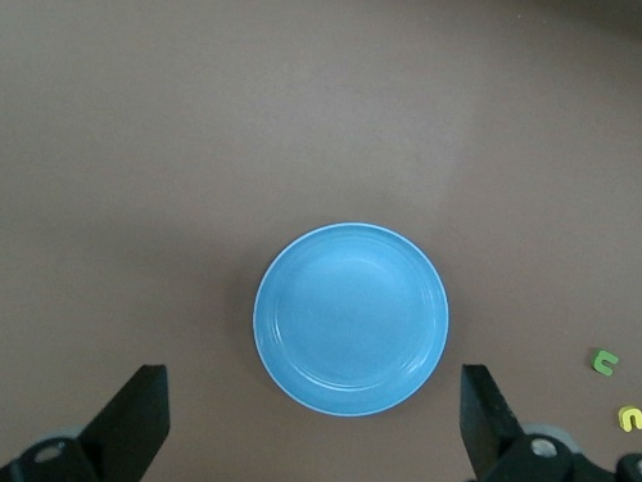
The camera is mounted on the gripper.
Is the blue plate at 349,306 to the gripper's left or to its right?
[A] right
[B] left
A
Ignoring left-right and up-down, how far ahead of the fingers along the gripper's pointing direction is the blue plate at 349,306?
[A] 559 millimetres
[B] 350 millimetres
B
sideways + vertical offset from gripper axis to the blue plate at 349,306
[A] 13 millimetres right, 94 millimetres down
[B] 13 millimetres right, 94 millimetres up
A
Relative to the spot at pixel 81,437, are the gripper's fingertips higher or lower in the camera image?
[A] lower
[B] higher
B
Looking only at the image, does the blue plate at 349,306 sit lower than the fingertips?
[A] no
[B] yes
A
